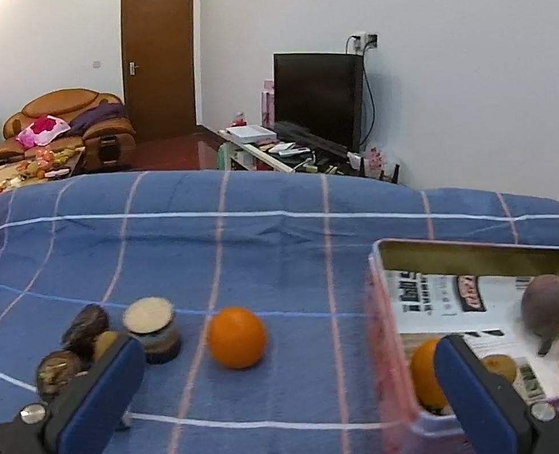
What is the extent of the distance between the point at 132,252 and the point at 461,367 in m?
0.27

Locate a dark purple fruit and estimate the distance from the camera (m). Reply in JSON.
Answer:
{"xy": [550, 305], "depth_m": 0.188}

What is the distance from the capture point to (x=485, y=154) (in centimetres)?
106.8

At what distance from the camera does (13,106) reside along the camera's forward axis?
2980mm

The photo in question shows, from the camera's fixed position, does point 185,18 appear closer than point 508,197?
No

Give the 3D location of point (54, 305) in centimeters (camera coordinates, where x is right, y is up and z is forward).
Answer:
(-18.6, -6.3, 24.1)

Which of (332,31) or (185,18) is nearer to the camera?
(332,31)

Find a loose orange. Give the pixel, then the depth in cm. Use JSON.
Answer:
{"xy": [236, 338], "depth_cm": 19.4}

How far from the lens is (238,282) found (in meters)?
0.27

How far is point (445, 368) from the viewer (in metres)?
0.09

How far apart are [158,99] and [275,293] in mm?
4238

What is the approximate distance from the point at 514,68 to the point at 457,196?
0.97 metres

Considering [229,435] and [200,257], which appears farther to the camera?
[200,257]

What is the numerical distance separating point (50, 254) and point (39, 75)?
4.10 meters

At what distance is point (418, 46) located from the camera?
1216 mm

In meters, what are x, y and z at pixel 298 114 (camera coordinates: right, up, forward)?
(0.101, 0.620, 1.870)

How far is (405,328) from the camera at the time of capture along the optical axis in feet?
0.74

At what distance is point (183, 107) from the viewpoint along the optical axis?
410.6cm

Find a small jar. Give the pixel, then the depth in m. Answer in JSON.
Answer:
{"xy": [152, 328], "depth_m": 0.193}

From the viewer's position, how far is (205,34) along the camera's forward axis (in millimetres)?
3550
